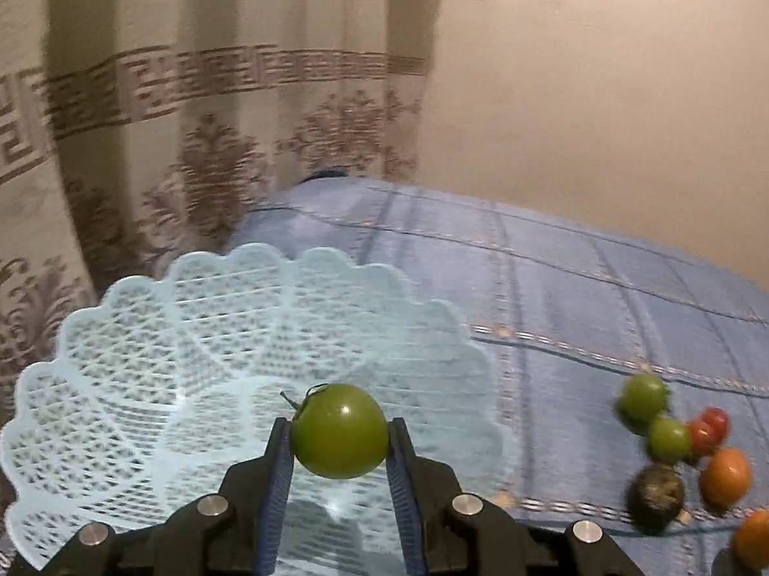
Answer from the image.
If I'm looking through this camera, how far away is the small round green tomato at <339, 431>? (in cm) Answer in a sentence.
Relative to the camera, the small round green tomato at <339, 431> sits at a depth of 10.9 cm.
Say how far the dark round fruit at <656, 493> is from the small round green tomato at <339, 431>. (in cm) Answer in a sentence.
The Euclidean distance from the dark round fruit at <656, 493> to the small round green tomato at <339, 431> measures 18.2 cm.
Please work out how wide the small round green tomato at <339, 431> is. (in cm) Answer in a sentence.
In reality, the small round green tomato at <339, 431> is 2.8 cm wide.
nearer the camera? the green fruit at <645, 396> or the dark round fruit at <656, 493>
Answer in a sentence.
Weighing the green fruit at <645, 396> against the dark round fruit at <656, 493> for camera distance, the nearer is the dark round fruit.
